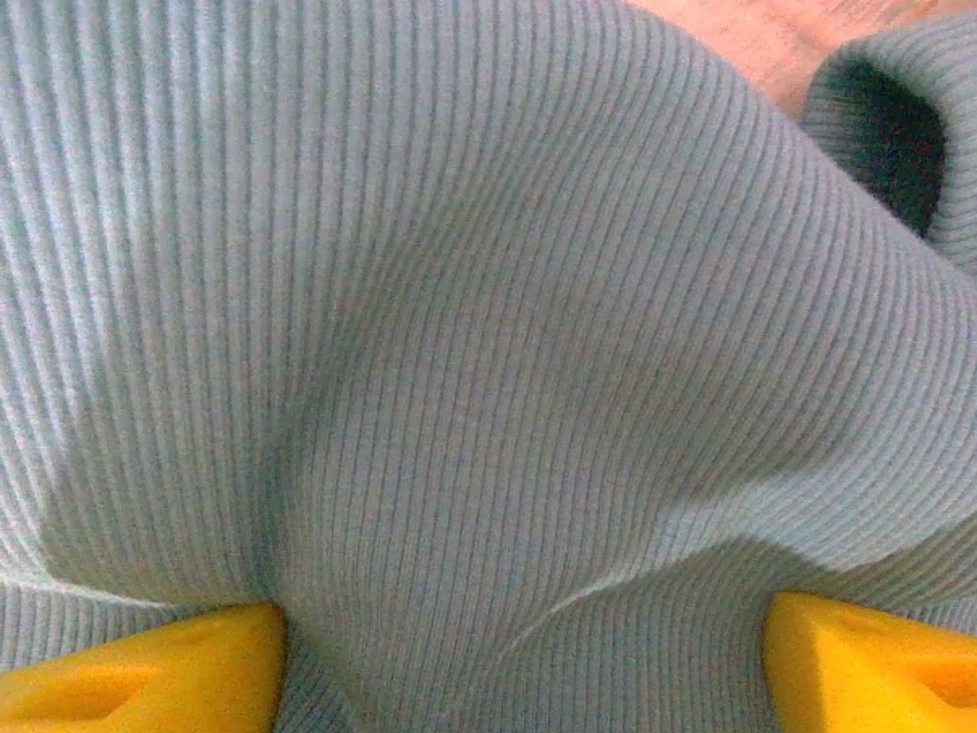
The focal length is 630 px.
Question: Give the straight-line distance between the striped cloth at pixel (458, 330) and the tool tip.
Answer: 4.8 cm.

